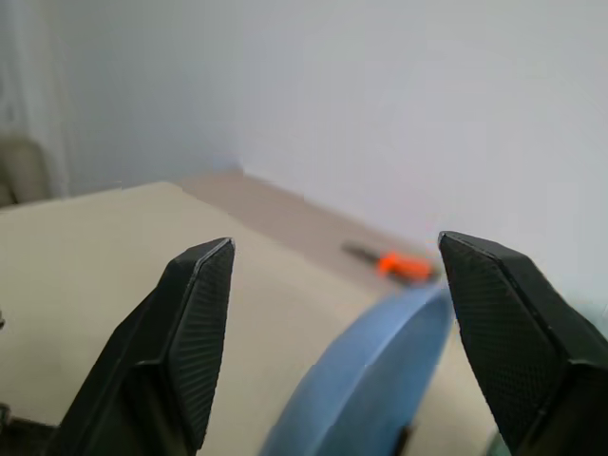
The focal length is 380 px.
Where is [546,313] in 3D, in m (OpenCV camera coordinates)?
(0.041, 0.014, 0.062)

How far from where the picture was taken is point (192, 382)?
6.6cm

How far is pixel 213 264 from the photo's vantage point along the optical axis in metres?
0.082

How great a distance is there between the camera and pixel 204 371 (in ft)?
0.238

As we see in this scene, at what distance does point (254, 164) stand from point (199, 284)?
2.547 ft

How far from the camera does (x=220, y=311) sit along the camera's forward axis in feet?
0.280

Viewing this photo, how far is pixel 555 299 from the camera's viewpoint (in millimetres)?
64

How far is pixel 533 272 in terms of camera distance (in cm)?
7.0

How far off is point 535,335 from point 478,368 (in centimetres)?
2.1

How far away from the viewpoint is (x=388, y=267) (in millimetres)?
556

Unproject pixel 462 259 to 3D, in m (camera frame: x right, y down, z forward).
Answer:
(0.038, 0.008, 0.087)

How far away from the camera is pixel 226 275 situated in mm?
94

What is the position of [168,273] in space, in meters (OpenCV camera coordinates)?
(-0.026, 0.009, 0.074)

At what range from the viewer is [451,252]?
0.093 m
